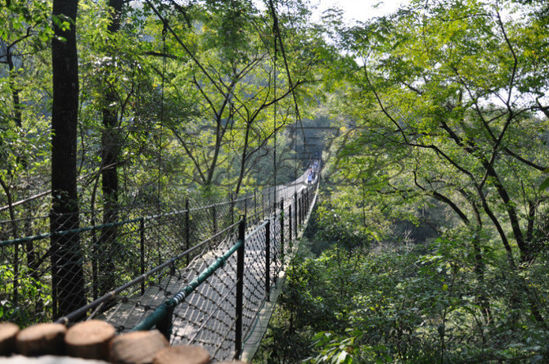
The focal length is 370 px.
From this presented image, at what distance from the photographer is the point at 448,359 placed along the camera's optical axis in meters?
2.09

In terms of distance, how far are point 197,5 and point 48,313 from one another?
13.3 feet

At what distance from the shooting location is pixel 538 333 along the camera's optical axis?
6.36 ft

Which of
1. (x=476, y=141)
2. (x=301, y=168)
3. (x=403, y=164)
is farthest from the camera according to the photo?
(x=301, y=168)

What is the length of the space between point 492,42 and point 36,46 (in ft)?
17.0

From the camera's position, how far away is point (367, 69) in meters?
5.54

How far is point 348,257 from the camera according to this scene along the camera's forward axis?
315 inches

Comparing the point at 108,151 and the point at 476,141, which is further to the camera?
the point at 476,141

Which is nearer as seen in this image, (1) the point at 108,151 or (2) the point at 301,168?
(1) the point at 108,151

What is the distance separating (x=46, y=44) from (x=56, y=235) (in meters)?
3.56

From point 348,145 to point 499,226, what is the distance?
9.58ft

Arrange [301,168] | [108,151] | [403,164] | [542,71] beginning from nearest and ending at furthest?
[108,151] → [542,71] → [403,164] → [301,168]

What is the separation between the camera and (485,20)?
4703 millimetres

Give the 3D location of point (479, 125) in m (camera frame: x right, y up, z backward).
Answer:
(3.18, 0.88, -5.82)

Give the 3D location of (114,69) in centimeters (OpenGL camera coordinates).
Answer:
(-150, 106, -351)

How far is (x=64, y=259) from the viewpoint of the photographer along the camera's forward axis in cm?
254

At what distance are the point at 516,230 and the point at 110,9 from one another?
262 inches

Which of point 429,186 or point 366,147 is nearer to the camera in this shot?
point 366,147

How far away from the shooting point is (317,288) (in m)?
4.94

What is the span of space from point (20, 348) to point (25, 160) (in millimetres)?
3526

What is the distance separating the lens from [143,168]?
4.36 meters

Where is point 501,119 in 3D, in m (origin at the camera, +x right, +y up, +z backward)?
(3.58, 1.00, -5.91)

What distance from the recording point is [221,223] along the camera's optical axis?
5.53 m
